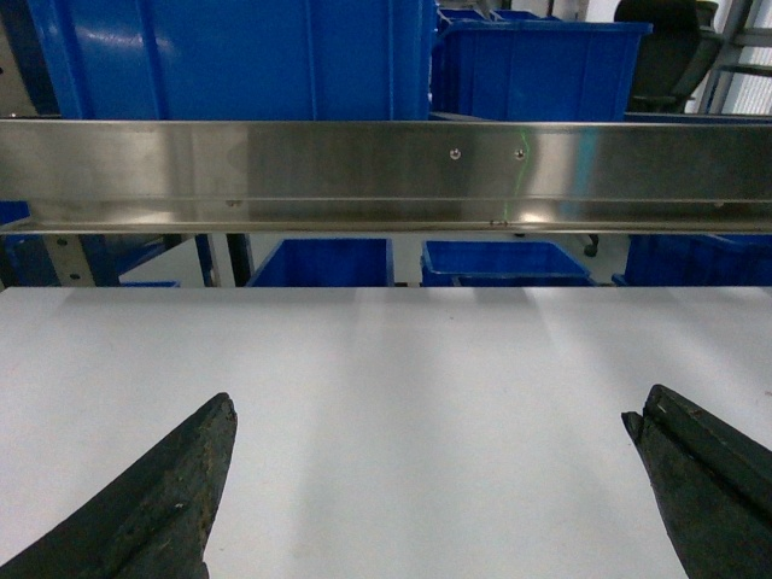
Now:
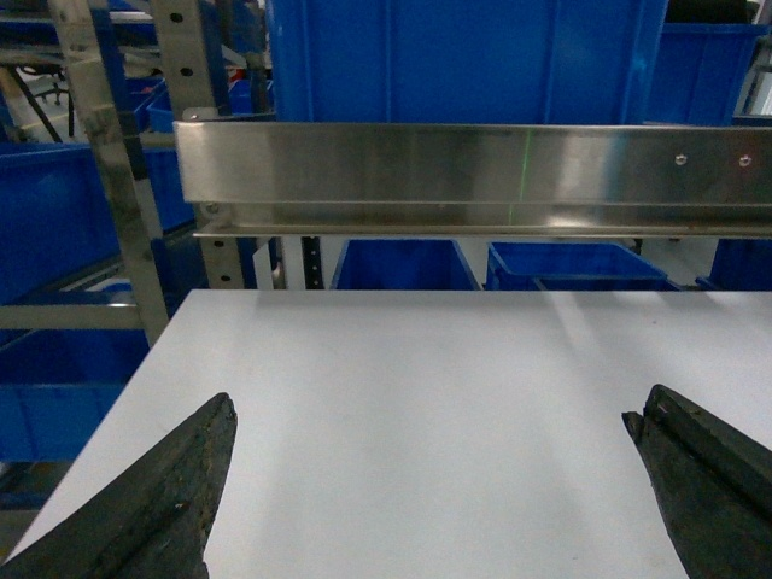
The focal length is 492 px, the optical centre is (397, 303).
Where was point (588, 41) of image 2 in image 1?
[343, 39]
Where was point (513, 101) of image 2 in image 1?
[279, 100]
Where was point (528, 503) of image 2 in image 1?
hidden
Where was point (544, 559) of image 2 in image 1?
hidden
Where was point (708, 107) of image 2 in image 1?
[603, 106]
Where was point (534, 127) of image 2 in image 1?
[297, 125]
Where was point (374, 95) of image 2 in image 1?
[142, 94]
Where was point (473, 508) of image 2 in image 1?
hidden
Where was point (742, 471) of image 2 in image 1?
on the gripper
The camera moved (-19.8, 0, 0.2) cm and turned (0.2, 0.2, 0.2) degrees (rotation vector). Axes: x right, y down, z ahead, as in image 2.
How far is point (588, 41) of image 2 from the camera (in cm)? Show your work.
Match in image 1: (343, 39)
Lens distortion: small
With the camera's turn undone = (343, 39) rotated by (-0.2, -0.2, -0.2) degrees = (340, 41)
Shift in x = 340 - 588 = -248 px
Pixels from centre = 340 - 397 = -57 px
Depth = (focal length * move right - pixels from centre * move ahead) / shift = (492 * (-19.8) - (-57) * 0.2) / (-248) = (-9741.6 - (-11.4)) / (-248) = -9730.2 / (-248) = 39.2 cm
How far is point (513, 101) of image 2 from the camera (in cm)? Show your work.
Match in image 1: (279, 100)
Lens distortion: small
With the camera's turn undone = (279, 100) rotated by (-0.2, -0.2, -0.2) degrees = (277, 102)
Shift in x = 277 - 513 = -236 px
Pixels from centre = 277 - 397 = -120 px
Depth = (focal length * move right - pixels from centre * move ahead) / shift = (492 * (-19.8) - (-120) * 0.2) / (-236) = (-9741.6 - (-24)) / (-236) = -9717.6 / (-236) = 41.2 cm
